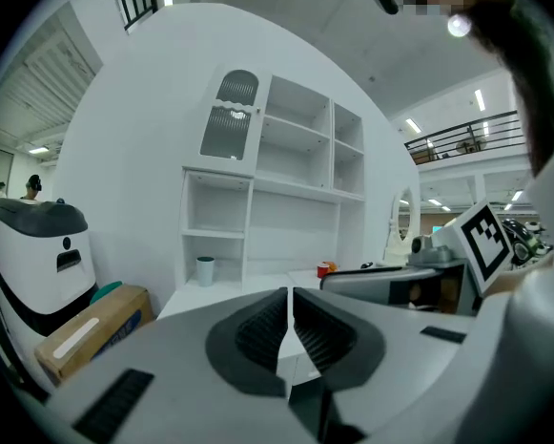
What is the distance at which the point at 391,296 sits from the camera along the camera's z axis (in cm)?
8.1

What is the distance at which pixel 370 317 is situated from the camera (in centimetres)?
5.4

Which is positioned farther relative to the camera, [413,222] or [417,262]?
[413,222]

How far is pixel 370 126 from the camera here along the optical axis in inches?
45.19

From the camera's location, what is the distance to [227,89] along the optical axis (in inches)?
20.36

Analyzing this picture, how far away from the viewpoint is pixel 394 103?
120.74 inches

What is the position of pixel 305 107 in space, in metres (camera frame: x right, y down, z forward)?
(0.184, -0.786, 0.809)

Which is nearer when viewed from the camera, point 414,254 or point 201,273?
point 414,254

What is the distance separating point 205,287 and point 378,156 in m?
1.750

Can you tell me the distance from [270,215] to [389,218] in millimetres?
1276

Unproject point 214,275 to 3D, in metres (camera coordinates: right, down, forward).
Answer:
(-0.329, 0.278, 0.703)

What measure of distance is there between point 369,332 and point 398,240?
1.743m

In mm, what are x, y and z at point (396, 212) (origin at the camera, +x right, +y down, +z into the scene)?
(1250, -91, 1228)

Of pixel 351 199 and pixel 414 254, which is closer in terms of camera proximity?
pixel 414 254

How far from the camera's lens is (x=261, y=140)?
81.7cm

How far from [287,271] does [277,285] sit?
8.53 inches

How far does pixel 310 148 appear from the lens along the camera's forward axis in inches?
33.13

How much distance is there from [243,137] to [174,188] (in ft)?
1.509

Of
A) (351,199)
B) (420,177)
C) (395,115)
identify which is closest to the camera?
(351,199)

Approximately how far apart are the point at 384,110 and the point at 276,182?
6.149 metres

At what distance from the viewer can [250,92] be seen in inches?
21.63

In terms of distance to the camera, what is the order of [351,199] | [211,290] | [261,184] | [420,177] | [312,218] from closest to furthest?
[211,290], [261,184], [351,199], [312,218], [420,177]

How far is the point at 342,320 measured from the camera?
0.058 m
